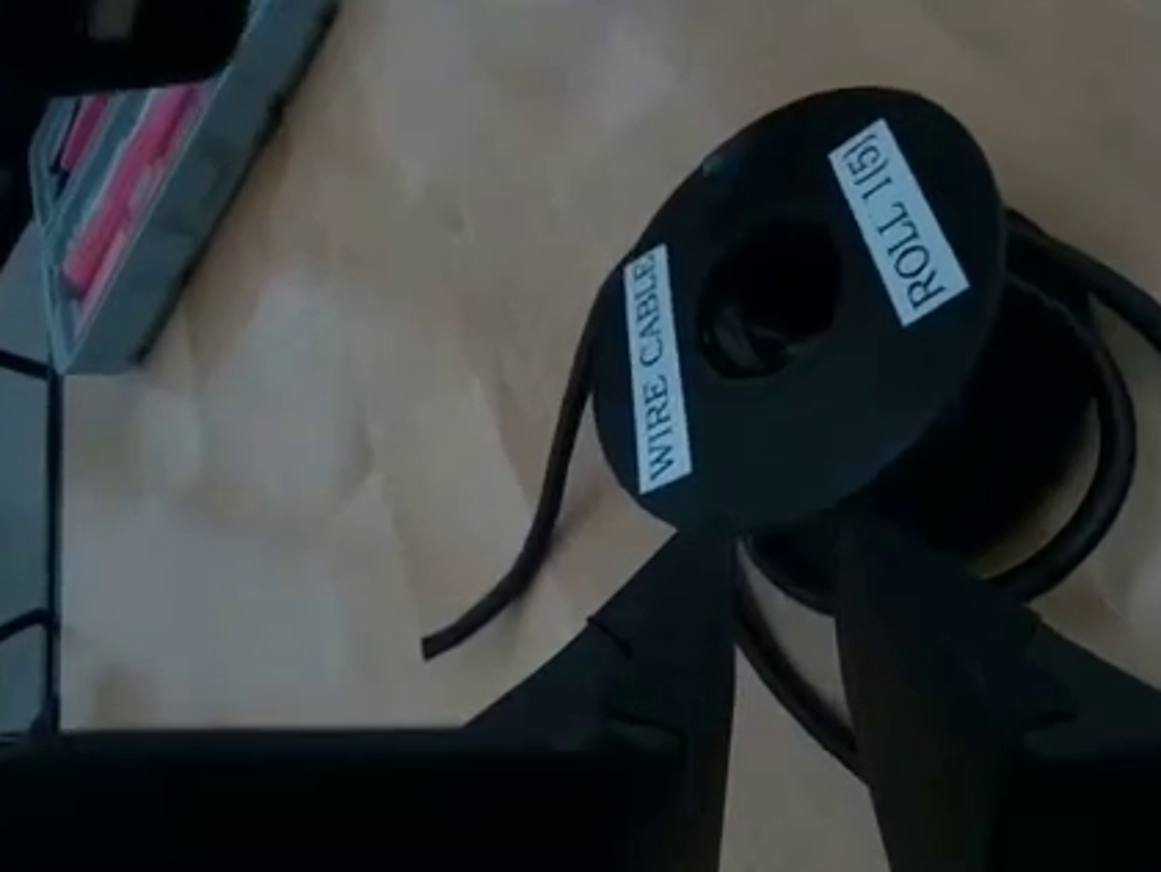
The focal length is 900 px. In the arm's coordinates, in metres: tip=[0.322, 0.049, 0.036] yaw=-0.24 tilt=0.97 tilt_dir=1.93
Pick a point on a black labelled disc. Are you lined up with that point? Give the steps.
Black labelled disc: pixel (972, 478)
Where the gripper would land, going straight down: (807, 546)
Offset right in the picture ≈ 0.012 m
Offset up in the picture ≈ 0.012 m
Picture right, in the arm's axes = (cos(yaw), sin(yaw)) = (cos(-0.24), sin(-0.24)) = (0.971, -0.238)
Picture up, in the arm's axes = (-sin(yaw), cos(yaw)) = (0.238, 0.971)
Move = offset right × picture right + offset up × picture up = 0.012 × (0.971, -0.238) + 0.012 × (0.238, 0.971) = (0.015, 0.009) m
Target = tip + move = (0.322, 0.049) + (0.015, 0.009) = (0.337, 0.058) m
Length of the move = √(0.015² + 0.009²) = 0.017 m
Lined up (within 0.02 m)? 0.017 < 0.02, so yes
